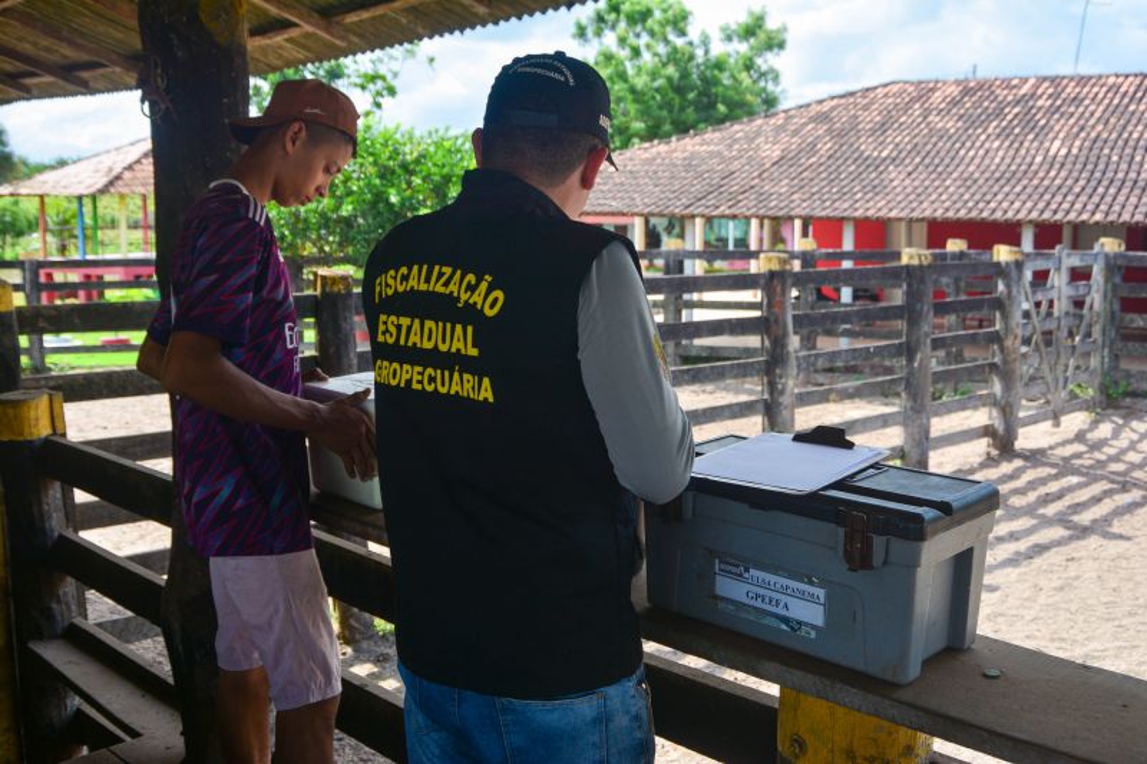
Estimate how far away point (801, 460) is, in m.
1.864
